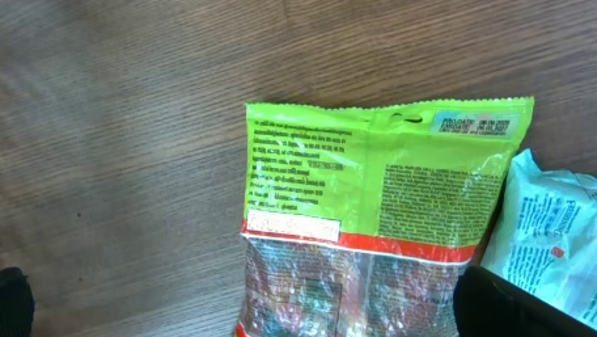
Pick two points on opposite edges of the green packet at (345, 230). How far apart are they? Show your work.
Real size ≈ 12.4 cm
Edge pixels: (242, 223), (481, 240)
Size in pixels = √((481 − 242)² + (240 − 223)²) = 240 px
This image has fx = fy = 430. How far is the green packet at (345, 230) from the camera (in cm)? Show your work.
Distance from the camera = focal length × real size / size in pixels = 430 × 12.4 / 240 = 22.2 cm
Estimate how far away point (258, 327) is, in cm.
24.4
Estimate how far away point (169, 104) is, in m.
0.260
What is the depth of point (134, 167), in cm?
26.8
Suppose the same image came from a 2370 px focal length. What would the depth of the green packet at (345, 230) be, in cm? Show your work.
Distance from the camera = focal length × real size / size in pixels = 2370 × 12.4 / 240 = 122.5 cm
